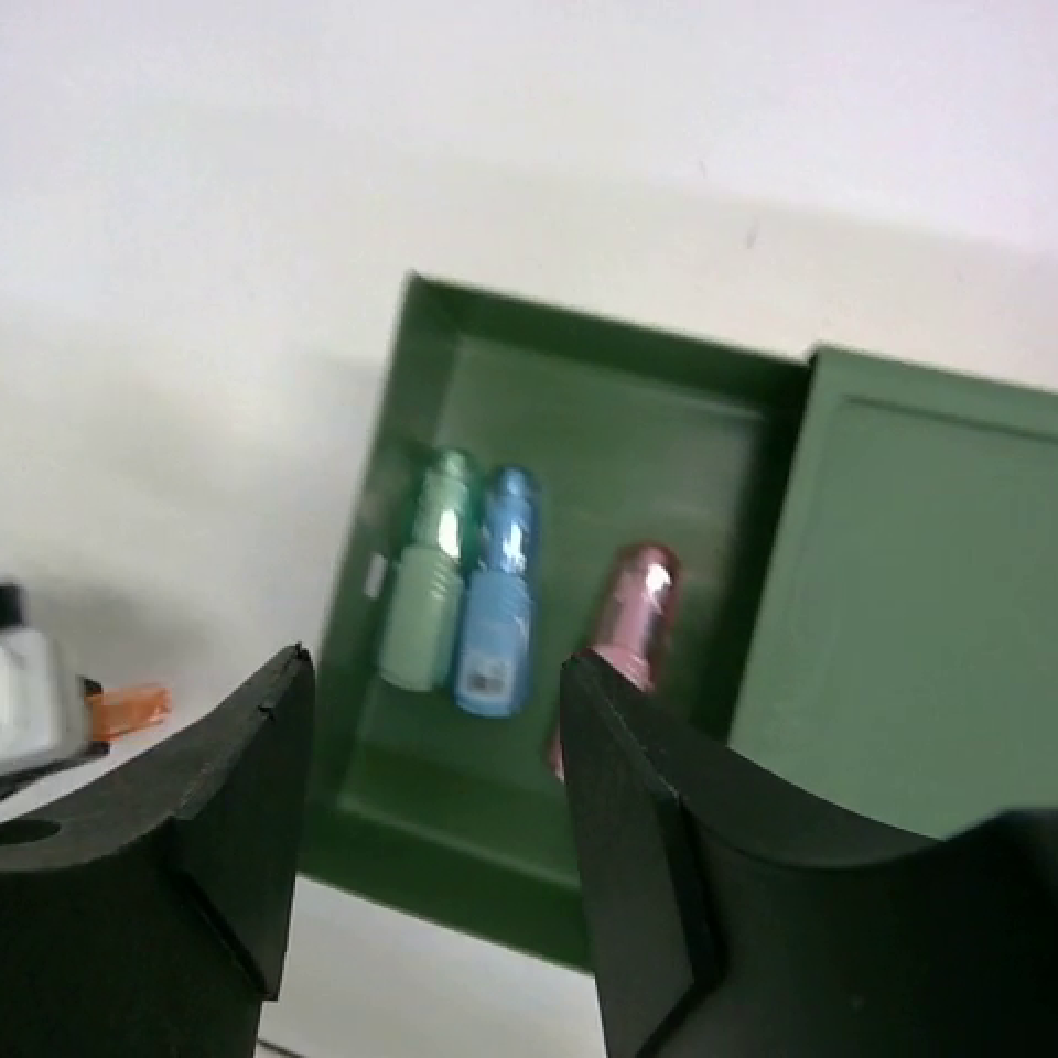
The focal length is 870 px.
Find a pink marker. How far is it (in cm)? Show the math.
Position in the image: (640, 611)
Edges: (604, 604), (674, 623)
Size in pixels = sqrt((674 - 604)^2 + (623 - 604)^2) = 73 px
True size: about 2.4 cm
Depth = focal length * true size / size in pixels = 870 * 2.4 / 73 = 28.6 cm
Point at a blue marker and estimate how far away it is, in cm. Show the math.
Position in the image: (492, 666)
Edges: (489, 715), (505, 468)
Size in pixels = sqrt((505 - 489)^2 + (715 - 468)^2) = 248 px
True size: about 8.5 cm
Depth = focal length * true size / size in pixels = 870 * 8.5 / 248 = 29.8 cm
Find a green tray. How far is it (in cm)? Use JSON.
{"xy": [653, 435], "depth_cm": 30.1}
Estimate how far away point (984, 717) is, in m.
0.215
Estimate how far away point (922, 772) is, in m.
0.217
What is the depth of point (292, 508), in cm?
47.2
